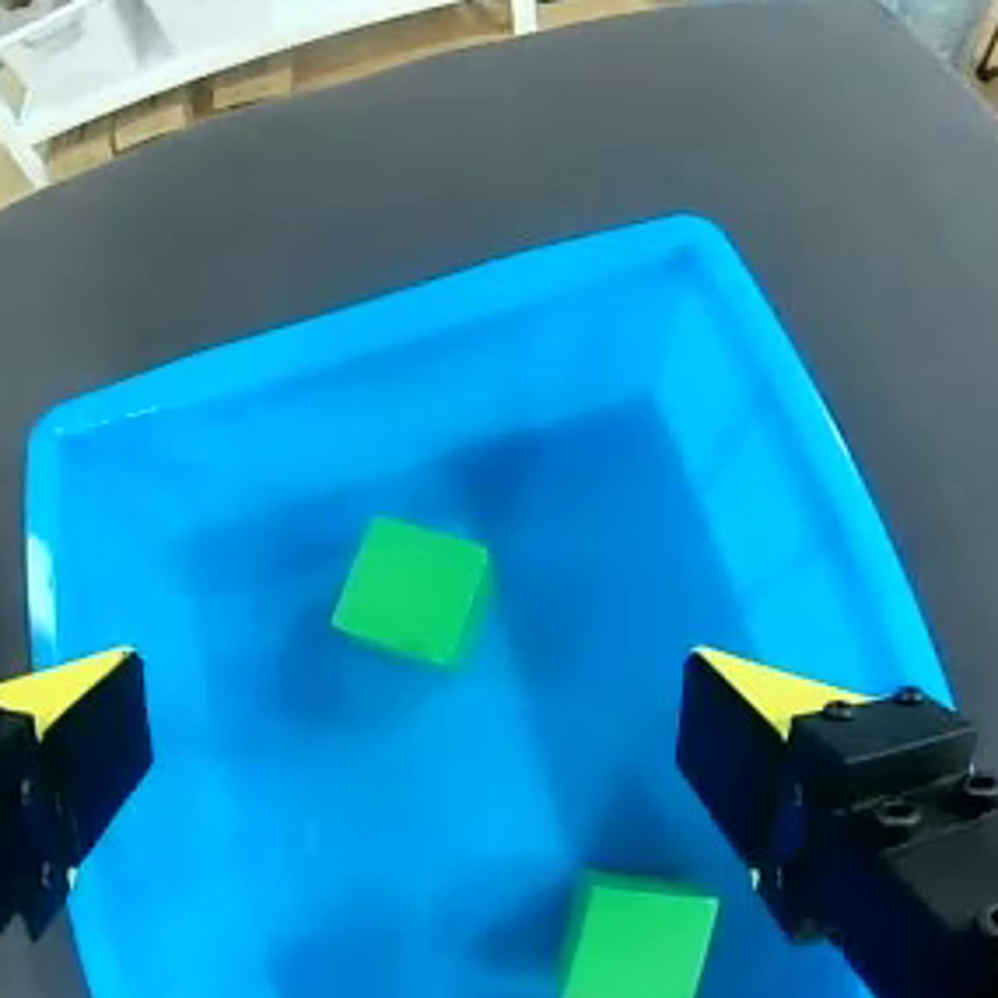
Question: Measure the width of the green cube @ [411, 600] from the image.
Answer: 31 millimetres

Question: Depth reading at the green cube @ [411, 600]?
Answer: 166 millimetres

